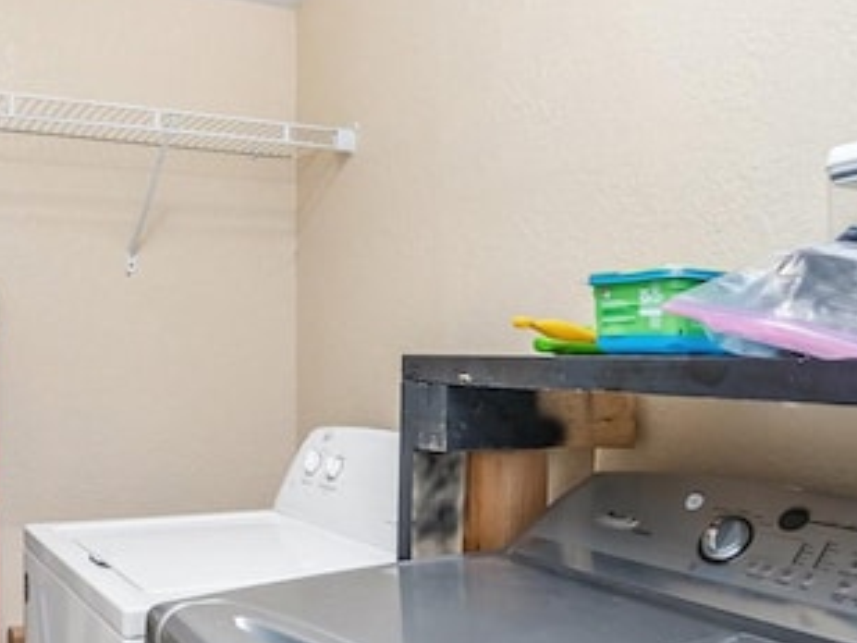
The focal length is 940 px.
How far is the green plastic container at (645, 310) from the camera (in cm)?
98.5
